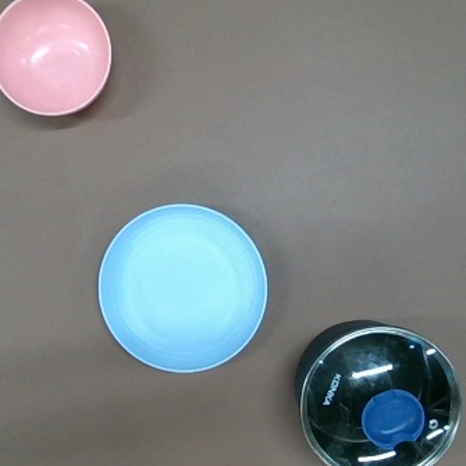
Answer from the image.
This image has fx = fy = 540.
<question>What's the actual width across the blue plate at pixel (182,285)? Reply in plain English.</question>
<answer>Roughly 7.8 inches.</answer>
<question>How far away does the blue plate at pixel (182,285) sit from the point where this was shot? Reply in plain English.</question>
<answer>Roughly 25.5 inches from the viewpoint.</answer>
